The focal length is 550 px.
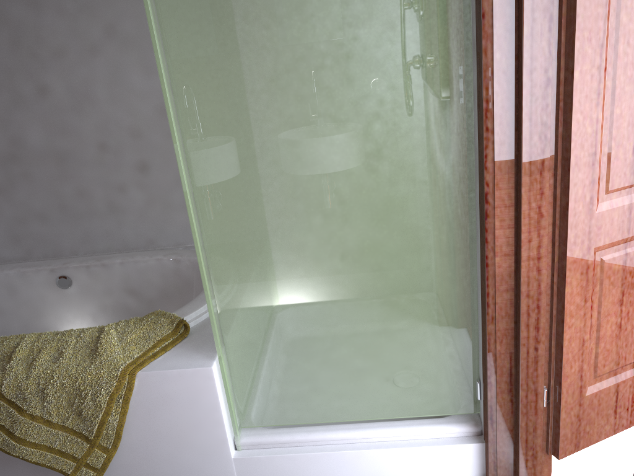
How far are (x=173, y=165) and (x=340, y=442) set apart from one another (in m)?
1.41

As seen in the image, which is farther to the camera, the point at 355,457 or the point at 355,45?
the point at 355,457

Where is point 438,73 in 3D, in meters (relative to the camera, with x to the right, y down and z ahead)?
(0.29, -0.39, 1.31)

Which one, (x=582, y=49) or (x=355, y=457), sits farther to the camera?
(x=355, y=457)

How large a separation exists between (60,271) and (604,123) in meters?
2.19

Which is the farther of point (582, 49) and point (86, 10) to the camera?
point (86, 10)

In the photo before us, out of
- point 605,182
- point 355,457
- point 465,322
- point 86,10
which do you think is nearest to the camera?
point 605,182

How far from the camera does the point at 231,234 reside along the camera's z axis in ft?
4.86

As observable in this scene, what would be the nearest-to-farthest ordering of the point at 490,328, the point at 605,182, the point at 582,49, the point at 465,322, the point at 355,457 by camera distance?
the point at 582,49, the point at 605,182, the point at 490,328, the point at 465,322, the point at 355,457

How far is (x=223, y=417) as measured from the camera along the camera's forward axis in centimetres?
162

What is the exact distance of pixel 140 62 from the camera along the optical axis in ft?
7.53

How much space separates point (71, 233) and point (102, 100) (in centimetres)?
66

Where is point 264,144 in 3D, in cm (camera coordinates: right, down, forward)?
(-13, -24, 139)

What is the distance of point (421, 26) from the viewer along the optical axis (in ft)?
4.19

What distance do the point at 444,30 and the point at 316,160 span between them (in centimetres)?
43

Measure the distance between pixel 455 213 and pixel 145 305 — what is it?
1570 millimetres

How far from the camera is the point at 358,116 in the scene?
4.45 feet

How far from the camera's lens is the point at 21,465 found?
173 cm

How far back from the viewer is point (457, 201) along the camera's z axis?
4.65 ft

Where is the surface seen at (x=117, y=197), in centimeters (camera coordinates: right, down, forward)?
(-91, -19, 251)

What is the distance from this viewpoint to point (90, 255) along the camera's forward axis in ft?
8.59

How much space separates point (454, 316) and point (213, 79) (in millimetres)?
897

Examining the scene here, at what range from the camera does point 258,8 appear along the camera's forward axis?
1282 millimetres
